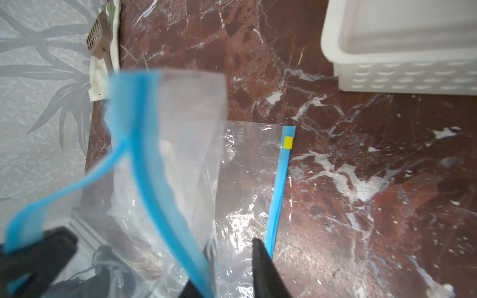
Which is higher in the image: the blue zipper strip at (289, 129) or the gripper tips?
the blue zipper strip at (289, 129)
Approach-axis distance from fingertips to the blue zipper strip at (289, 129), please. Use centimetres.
approximately 13 centimetres
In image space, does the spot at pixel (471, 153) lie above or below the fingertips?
above
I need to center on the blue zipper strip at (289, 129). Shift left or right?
right
